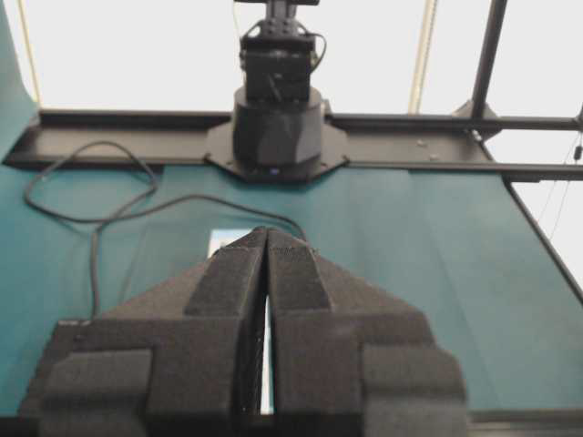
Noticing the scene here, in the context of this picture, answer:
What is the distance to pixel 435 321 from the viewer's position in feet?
1.839

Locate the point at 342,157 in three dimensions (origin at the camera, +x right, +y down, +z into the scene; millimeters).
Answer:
(87, -80, 817)

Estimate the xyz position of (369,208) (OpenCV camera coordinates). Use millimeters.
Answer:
(112, -7, 727)

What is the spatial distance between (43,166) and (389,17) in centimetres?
64.1

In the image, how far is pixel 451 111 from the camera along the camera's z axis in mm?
1047

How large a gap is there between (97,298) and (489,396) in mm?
375

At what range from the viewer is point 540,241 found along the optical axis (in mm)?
682

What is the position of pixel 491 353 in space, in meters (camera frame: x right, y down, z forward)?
(0.193, 0.127, 0.530)

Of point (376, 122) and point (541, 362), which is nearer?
point (541, 362)

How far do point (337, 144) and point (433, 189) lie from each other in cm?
16.0

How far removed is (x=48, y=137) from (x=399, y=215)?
1.757ft

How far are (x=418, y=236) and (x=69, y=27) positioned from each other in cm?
72.4

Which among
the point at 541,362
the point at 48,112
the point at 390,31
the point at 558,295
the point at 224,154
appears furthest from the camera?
the point at 390,31

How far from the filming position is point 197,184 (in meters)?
0.766

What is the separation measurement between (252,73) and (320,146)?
0.147 m

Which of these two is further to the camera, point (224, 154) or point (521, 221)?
point (224, 154)

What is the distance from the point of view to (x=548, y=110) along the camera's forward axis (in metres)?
1.083

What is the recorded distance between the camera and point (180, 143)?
869 millimetres

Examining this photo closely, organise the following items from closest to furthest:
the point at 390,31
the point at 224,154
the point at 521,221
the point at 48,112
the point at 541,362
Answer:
the point at 541,362 → the point at 521,221 → the point at 224,154 → the point at 48,112 → the point at 390,31

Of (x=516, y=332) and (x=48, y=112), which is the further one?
(x=48, y=112)

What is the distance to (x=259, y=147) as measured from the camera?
2.535 feet

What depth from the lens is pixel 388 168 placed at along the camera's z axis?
815mm

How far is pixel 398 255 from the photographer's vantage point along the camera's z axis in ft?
2.127
